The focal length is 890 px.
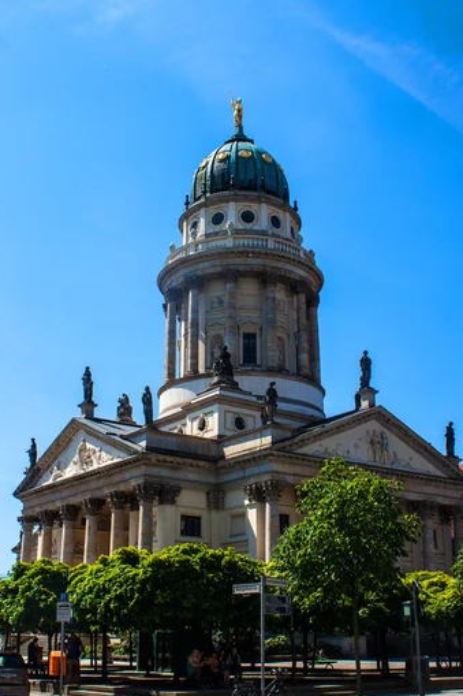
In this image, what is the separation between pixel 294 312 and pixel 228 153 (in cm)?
1628

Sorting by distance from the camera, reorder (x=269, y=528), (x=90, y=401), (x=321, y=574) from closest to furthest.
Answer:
1. (x=321, y=574)
2. (x=269, y=528)
3. (x=90, y=401)

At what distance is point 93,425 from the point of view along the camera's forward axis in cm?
6305

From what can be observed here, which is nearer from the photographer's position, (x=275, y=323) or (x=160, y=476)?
(x=160, y=476)

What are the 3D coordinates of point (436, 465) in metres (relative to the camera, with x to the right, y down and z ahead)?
(14.73, 8.45, 64.00)

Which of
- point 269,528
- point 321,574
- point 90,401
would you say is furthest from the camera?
point 90,401

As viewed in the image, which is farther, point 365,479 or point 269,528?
point 269,528

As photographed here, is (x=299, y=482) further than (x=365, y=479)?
Yes

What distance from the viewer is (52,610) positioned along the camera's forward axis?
40.6m

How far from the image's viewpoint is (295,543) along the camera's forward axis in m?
31.6

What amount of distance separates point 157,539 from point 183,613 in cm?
2341

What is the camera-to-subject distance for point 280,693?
25912 millimetres

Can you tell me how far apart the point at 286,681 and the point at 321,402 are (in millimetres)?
39612

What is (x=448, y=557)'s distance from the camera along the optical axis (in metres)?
63.7

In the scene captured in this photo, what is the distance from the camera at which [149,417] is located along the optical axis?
58240mm

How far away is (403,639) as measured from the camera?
5296cm

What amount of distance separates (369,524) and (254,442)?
26.7 m

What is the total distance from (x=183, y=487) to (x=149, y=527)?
3.87 metres

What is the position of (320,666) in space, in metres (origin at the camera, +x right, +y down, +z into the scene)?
(4.62, 16.57, 46.34)

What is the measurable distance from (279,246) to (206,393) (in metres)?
16.7

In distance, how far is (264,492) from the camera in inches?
2156

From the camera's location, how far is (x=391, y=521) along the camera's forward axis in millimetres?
30606

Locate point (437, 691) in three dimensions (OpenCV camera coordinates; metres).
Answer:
(8.15, 13.55, 35.23)
